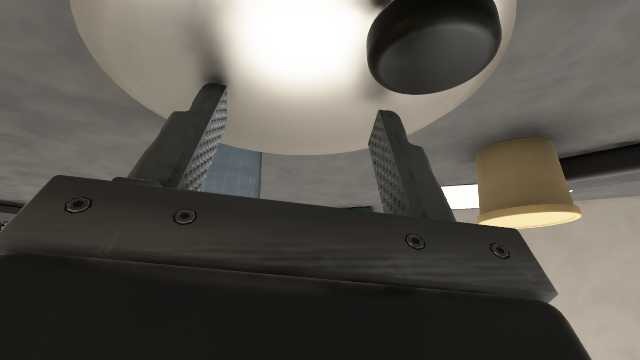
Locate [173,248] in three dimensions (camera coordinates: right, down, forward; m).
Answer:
(-0.028, 0.013, 0.063)

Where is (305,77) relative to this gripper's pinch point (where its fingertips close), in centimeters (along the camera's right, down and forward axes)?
(0.2, -1.4, -1.5)

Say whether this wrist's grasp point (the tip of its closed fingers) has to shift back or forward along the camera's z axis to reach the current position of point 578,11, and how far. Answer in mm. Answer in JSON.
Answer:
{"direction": "forward", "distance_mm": 47}

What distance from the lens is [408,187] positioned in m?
0.114

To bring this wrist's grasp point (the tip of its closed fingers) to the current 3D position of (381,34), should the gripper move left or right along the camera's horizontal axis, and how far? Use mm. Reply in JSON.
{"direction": "right", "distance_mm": 25}

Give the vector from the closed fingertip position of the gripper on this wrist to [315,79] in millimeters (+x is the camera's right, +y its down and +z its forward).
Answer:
(7, -14, -13)

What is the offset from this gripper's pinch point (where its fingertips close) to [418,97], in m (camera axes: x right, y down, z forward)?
(0.056, -0.009, 0.002)

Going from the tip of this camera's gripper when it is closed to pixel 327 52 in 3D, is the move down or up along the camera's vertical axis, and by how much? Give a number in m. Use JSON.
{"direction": "up", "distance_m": 0.019}

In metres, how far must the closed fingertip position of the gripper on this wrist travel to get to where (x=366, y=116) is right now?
0.039

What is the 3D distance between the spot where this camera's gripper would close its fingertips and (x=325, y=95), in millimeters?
15

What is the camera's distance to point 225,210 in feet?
0.240

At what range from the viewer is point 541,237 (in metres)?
3.871

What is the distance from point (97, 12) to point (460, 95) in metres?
0.151

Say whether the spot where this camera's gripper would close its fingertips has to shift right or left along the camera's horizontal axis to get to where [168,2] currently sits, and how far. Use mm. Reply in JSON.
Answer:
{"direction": "left", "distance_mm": 40}

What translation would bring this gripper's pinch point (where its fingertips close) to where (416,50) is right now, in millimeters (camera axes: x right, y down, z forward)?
(34, -4, -72)

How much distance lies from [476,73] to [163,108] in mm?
144

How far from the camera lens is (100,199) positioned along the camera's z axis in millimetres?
70

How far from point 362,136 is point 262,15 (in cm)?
10.6

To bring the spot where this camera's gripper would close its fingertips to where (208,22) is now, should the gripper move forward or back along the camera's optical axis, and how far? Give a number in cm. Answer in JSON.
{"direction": "back", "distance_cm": 4.5}

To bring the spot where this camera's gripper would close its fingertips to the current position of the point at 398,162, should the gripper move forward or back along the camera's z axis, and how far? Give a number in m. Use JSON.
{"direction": "back", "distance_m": 0.036}
